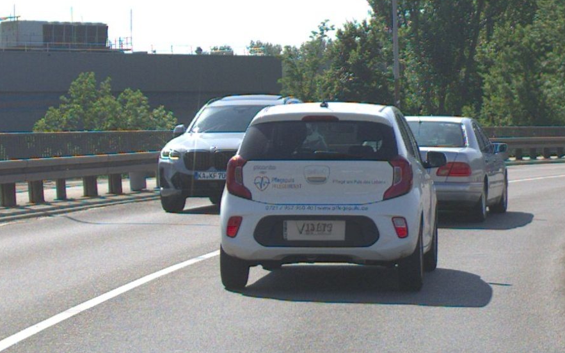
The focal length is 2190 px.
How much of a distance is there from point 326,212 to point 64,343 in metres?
3.86

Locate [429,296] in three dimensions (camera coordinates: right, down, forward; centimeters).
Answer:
(111, 89, 1647)

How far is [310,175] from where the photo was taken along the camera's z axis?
16506 millimetres

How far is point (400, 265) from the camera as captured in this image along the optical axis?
654 inches

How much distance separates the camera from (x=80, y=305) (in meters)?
15.4

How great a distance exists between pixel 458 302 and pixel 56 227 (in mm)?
9872

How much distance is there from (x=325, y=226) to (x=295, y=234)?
0.23 meters

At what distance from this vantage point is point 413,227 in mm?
16442

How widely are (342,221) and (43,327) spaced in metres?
3.35

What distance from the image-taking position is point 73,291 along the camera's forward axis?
16.4 meters

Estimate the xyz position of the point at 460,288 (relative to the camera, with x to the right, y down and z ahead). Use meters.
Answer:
(1.40, 0.88, 17.32)

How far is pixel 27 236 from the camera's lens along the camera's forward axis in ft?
78.2

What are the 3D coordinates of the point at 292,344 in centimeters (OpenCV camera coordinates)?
(6, 100, 1318)

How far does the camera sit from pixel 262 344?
43.0 feet

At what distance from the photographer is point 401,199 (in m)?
16.4

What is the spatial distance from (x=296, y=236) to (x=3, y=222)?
1051 cm

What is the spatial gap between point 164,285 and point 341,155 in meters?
1.81

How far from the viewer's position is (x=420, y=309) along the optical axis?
50.3 ft
